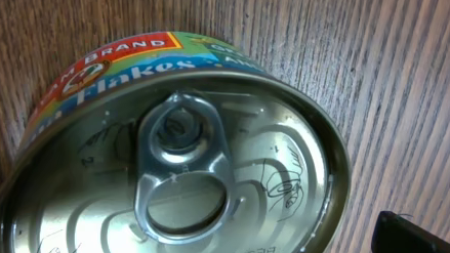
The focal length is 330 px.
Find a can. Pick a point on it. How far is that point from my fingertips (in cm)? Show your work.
Where the fingertips would meet: at (212, 225), depth ~ 9.5 cm
Can: at (176, 186), depth ~ 6.7 cm
Ahead = object depth - fingertip depth = 6.7 - 9.5 = -2.8 cm
Right of the fingertips ~ -0.7 cm
Down from the fingertips ~ -1.8 cm
Straight-line distance = sqrt(ahead**2 + right**2 + down**2) = sqrt((-2.8)**2 + (-0.7)**2 + (-1.8)**2) = 3.4 cm
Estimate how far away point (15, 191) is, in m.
0.060
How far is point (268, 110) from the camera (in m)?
0.067
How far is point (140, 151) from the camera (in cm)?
6.2
